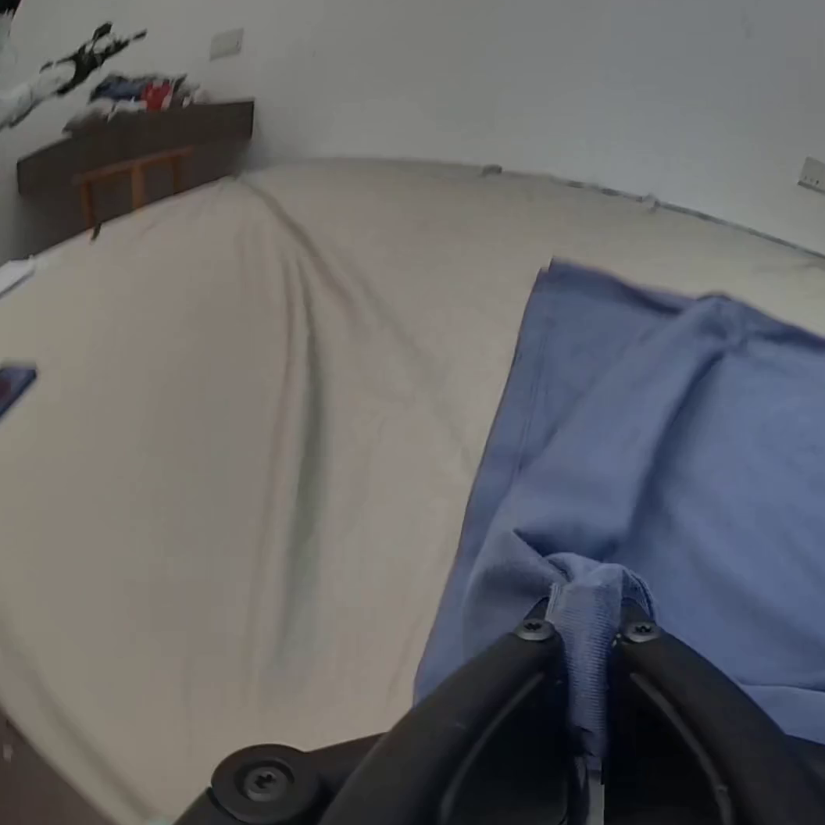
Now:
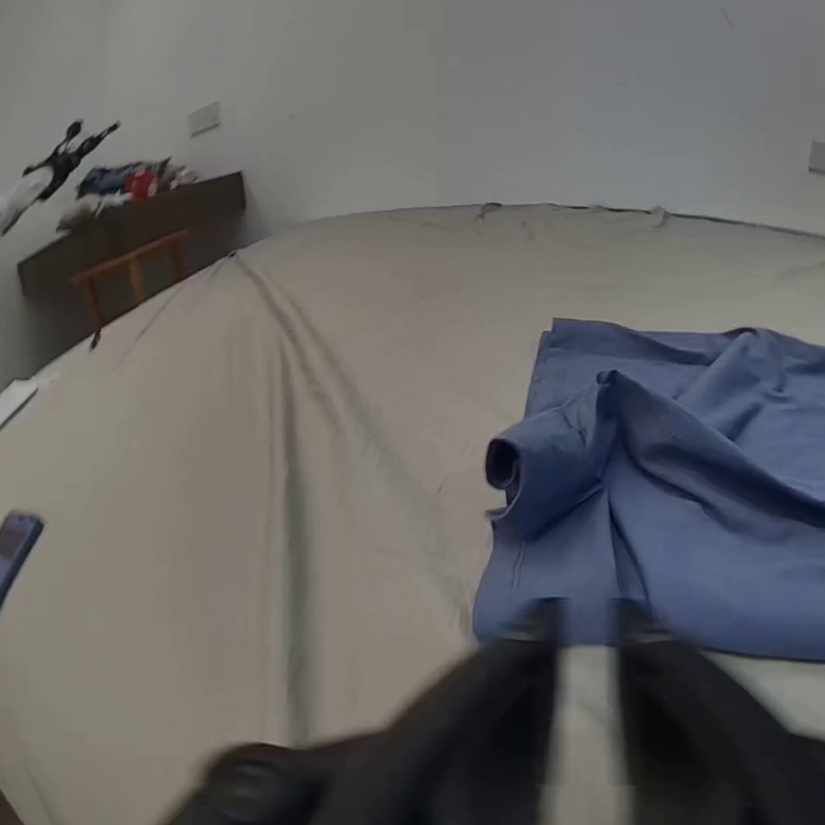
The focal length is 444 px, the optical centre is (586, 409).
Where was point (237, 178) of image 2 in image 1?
[249, 106]
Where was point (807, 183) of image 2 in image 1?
[794, 195]
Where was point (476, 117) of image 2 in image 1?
[493, 83]
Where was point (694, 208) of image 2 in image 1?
[684, 201]
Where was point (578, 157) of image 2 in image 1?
[583, 136]
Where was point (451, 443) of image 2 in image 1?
[457, 336]
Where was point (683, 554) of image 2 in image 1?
[653, 427]
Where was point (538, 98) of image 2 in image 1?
[555, 74]
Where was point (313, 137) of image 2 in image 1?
[331, 77]
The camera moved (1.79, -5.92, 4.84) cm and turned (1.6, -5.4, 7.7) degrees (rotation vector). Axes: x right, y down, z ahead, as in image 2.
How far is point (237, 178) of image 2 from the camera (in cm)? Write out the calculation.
In image 1: (249, 106)
Lens distortion: too large to triangulate
Depth by eye ≈ 111.4 cm
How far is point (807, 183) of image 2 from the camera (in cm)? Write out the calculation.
In image 1: (794, 195)
Lens distortion: too large to triangulate
Depth by eye ≈ 117.2 cm
